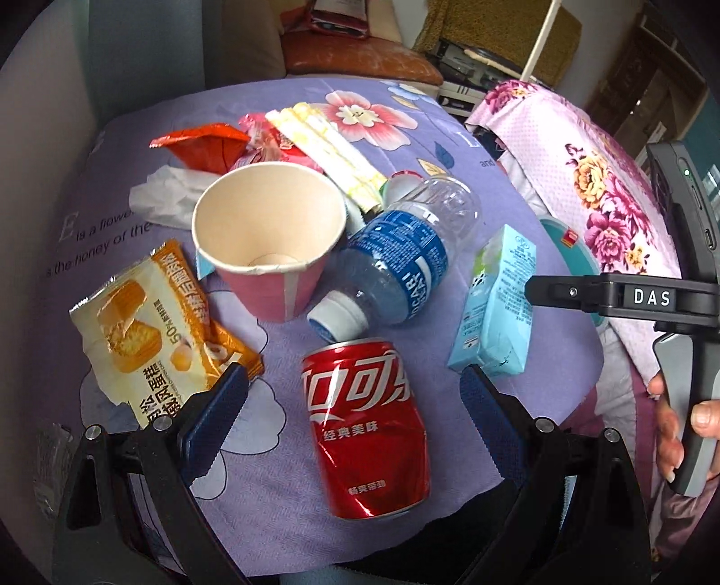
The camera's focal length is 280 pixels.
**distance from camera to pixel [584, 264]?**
41.2 centimetres

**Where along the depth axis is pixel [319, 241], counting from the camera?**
15.1 centimetres

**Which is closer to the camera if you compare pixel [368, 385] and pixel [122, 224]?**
Pixel [368, 385]

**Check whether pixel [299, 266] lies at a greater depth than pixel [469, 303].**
No

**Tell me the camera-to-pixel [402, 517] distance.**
13.7 centimetres

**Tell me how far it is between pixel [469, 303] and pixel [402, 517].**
17.1 centimetres

